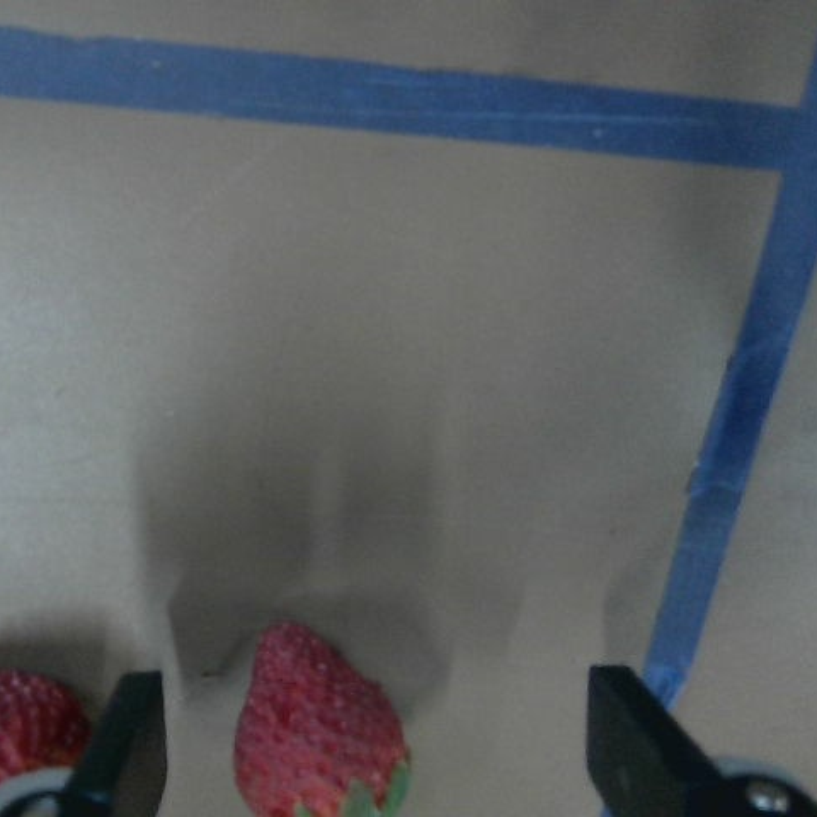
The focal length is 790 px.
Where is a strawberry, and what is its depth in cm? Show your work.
Pixel: (319, 741)
Endpoints: (240, 719), (397, 719)
Apparent size = 397 - 240 = 157 px
Physical size ≈ 2.8 cm
Depth = focal length × physical size / apparent size = 790 × 2.8 / 157 = 14.1 cm
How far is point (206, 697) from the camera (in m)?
0.159
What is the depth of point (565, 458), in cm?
14.6
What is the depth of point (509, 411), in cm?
14.2
